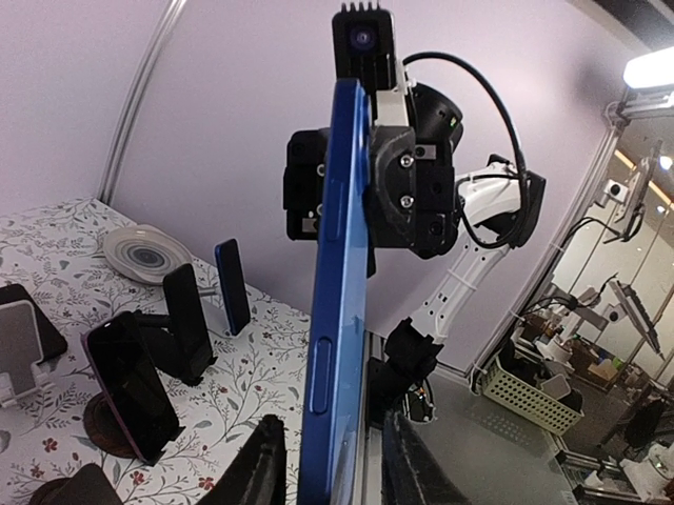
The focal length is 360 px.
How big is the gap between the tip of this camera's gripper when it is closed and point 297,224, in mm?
142

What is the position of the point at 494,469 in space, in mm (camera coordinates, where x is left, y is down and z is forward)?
(-284, 395, 511)

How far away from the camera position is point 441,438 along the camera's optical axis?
1.805 feet

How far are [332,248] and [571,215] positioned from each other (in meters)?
0.797

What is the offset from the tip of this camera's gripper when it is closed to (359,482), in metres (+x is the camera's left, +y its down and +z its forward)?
(-0.032, 0.249, 0.299)

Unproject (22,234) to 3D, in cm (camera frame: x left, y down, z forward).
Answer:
(56.4, -2.4, 48.1)

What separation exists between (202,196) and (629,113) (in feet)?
3.149

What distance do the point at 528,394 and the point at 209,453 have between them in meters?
0.705

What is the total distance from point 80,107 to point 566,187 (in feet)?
3.465

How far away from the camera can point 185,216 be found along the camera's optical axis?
78.6cm

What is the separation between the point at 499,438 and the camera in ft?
2.002

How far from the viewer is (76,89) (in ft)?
1.788

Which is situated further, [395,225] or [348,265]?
[395,225]

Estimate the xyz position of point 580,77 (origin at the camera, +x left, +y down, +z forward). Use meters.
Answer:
(-0.547, -0.378, 0.606)

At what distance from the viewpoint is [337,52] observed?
185mm

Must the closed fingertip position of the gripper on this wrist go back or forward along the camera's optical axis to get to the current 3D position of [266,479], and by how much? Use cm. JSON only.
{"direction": "back", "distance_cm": 2.6}

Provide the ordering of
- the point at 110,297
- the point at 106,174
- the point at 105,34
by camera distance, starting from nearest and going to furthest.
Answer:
the point at 110,297, the point at 105,34, the point at 106,174

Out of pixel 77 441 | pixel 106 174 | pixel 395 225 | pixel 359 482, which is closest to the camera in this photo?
pixel 395 225

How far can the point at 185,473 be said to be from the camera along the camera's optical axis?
304mm

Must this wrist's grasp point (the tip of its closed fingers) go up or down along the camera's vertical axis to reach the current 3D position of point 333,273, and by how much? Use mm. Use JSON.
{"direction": "up", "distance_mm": 46}

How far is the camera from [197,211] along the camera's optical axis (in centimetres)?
78.0

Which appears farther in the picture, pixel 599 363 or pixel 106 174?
pixel 599 363

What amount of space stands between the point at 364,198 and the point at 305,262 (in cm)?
65.1

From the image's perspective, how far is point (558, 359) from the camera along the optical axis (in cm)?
107.6

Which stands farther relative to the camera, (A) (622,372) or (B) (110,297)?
(A) (622,372)

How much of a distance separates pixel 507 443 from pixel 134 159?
106.0cm

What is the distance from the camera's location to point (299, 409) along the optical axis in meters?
0.483
